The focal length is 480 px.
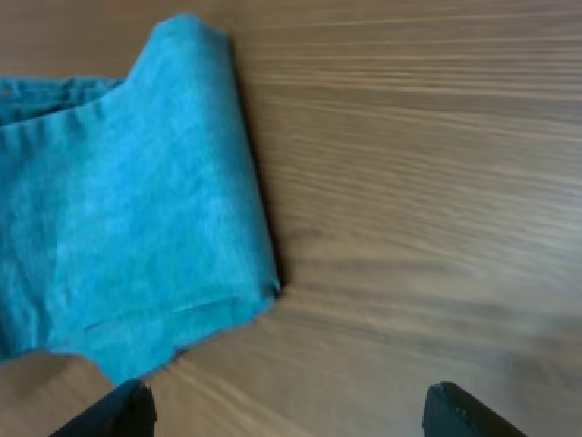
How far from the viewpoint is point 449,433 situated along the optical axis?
0.080 metres

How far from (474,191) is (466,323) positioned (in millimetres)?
69

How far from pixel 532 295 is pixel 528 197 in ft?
0.158

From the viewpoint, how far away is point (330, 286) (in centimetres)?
28.8

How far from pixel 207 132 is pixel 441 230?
16.3 centimetres

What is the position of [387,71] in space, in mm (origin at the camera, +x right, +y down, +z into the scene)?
(59, -89, 292)

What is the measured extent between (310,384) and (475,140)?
169mm

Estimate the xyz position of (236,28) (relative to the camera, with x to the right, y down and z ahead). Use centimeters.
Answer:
(-4.2, -14.8, 37.4)

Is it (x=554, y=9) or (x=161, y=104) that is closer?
(x=554, y=9)

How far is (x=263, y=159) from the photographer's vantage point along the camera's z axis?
13.22 inches

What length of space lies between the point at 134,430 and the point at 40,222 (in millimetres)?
347

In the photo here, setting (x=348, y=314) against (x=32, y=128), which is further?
(x=32, y=128)

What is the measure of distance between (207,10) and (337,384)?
31.1 cm

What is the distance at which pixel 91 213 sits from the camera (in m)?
0.381

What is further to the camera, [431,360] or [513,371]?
[431,360]

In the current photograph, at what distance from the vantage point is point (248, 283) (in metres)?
0.288

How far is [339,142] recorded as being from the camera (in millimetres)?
303

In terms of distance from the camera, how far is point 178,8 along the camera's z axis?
42.1 centimetres

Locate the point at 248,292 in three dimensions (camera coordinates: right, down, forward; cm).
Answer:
(-2.6, 4.5, 29.0)

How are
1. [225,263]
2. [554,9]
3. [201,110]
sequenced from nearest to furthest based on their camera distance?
[554,9] → [225,263] → [201,110]

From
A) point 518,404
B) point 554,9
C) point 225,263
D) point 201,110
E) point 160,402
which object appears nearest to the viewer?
point 518,404

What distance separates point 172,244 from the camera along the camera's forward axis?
0.331 meters

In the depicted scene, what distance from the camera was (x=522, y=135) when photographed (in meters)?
0.242
